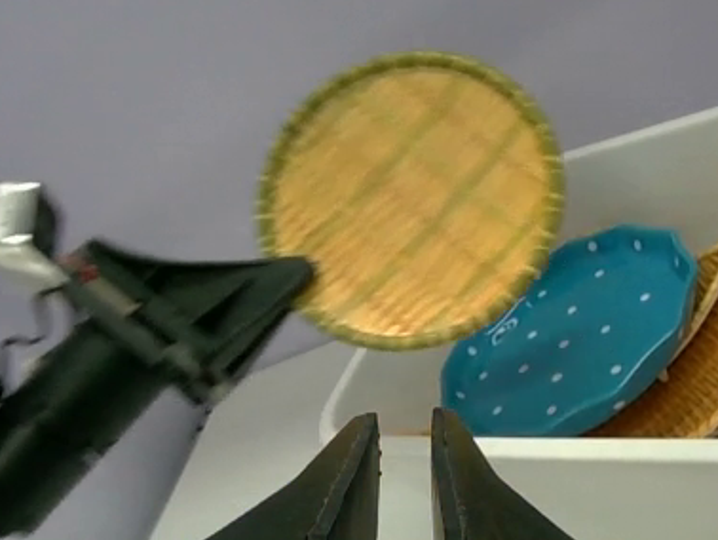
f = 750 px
Please tell me the depth of the teal plate seen at x=570, y=335 as seen from the camera.
48.8 centimetres
Estimate, in the real 3D scene, the distance from pixel x=623, y=407 to pixel x=160, y=105.
60.0 centimetres
Depth difference? the held plate seen at x=413, y=198 vs. the bin seen at x=713, y=485.
9.6 centimetres
Tell me which of pixel x=181, y=88 and pixel x=304, y=358 is more distant from the lens.
pixel x=304, y=358
